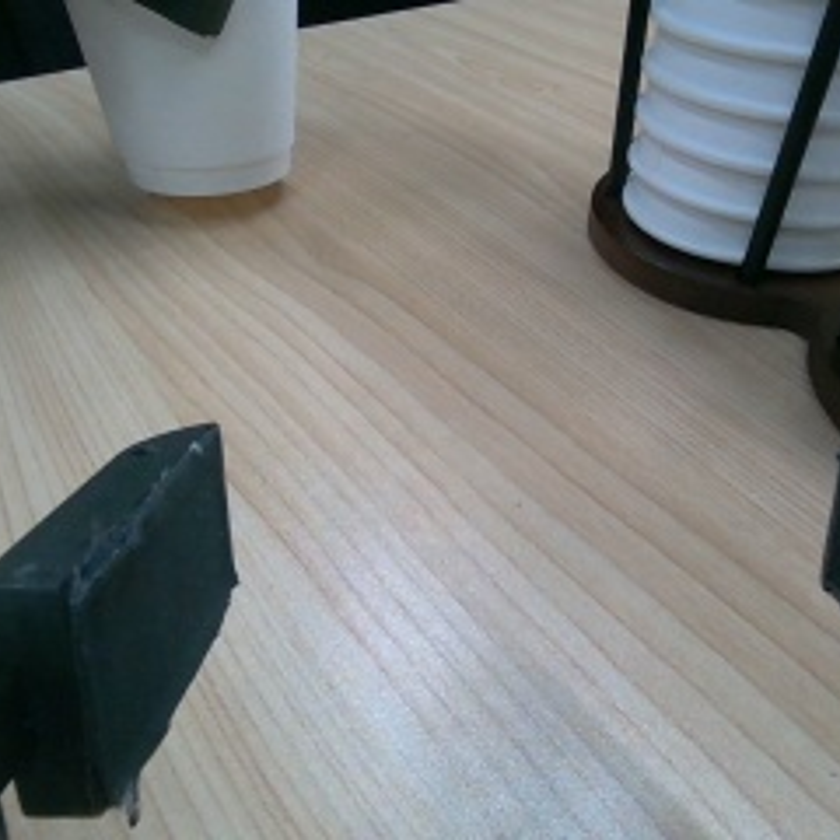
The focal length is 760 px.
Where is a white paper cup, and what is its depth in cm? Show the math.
Position in the image: (197, 96)
Opposite edges: (99, 98), (295, 98)
Size in pixels = 295 − 99 = 196 px
Actual size ≈ 6.5 cm
Distance from the camera = focal length × actual size ÷ size in pixels = 760 × 6.5 ÷ 196 = 25.2 cm
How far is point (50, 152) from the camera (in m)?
0.32
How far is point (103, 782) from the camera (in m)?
0.07
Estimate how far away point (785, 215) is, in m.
0.21
